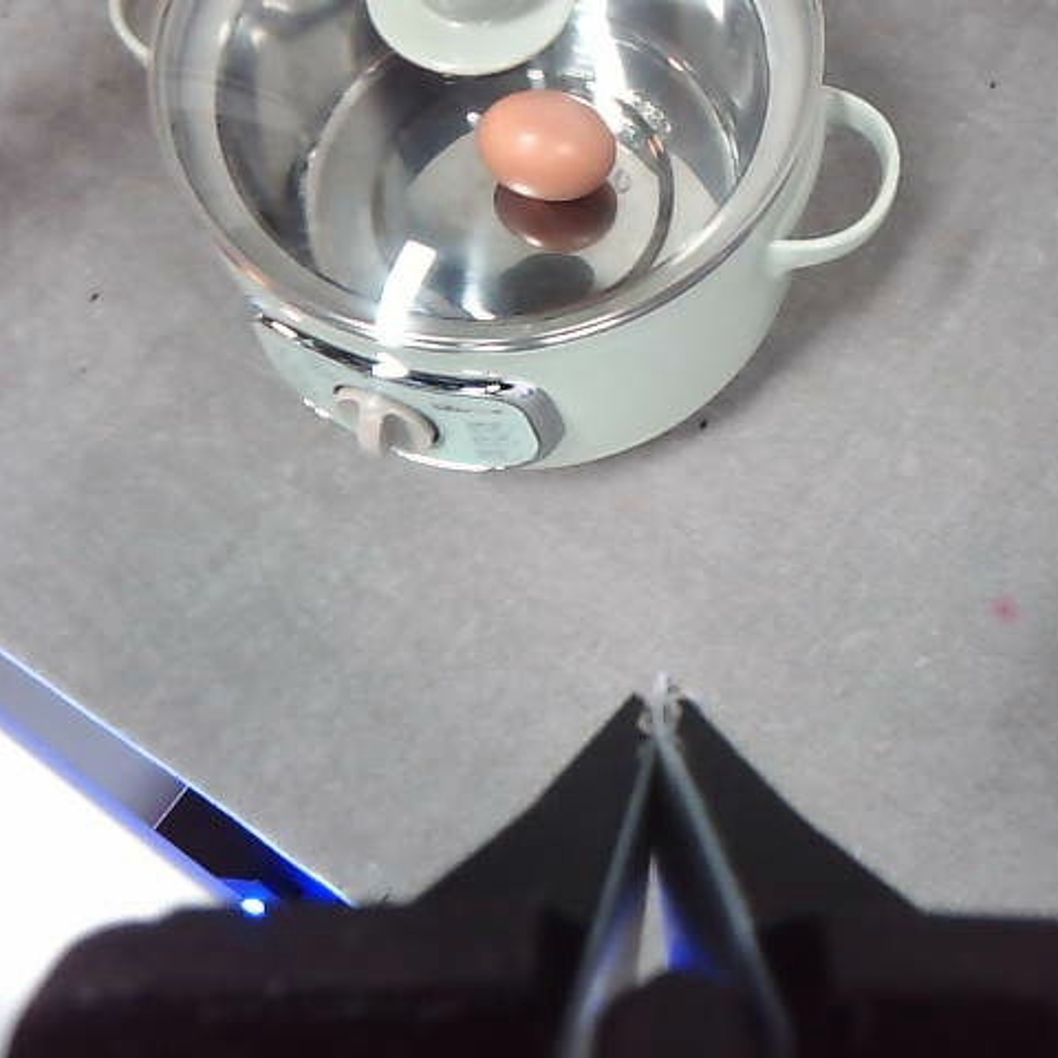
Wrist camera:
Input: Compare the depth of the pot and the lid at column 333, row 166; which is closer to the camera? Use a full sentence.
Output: Checking the pot against the lid at column 333, row 166, the one with less depth is the pot.
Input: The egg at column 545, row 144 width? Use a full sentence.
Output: The span of the egg at column 545, row 144 from edge to edge is 5.1 cm.
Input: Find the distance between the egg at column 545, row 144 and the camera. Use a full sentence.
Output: From where the picture was taken, the egg at column 545, row 144 is about 37.1 cm away.
